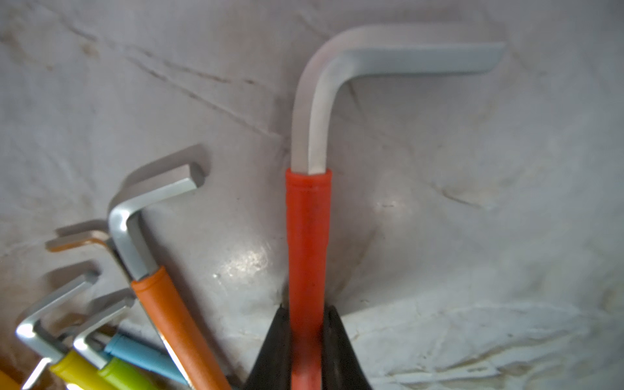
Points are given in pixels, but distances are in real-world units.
Going straight from pixel x=107, y=282 to pixel x=203, y=231 covers 54 mm.
Going straight from pixel x=417, y=301 to pixel x=420, y=331 covers 17 mm.
Going straight from pixel x=179, y=15 to pixel x=162, y=129 covers 32 mm.
The range from the camera to pixel x=104, y=120 is 73 mm.
Pixel x=162, y=129 is at a depth of 73 mm.
From where the picture was taken, pixel x=179, y=15 is about 62 mm away.
Along the camera's viewing axis, pixel x=420, y=331 is 100 mm out.
The image puts pixel x=417, y=301 at a depth of 94 mm.
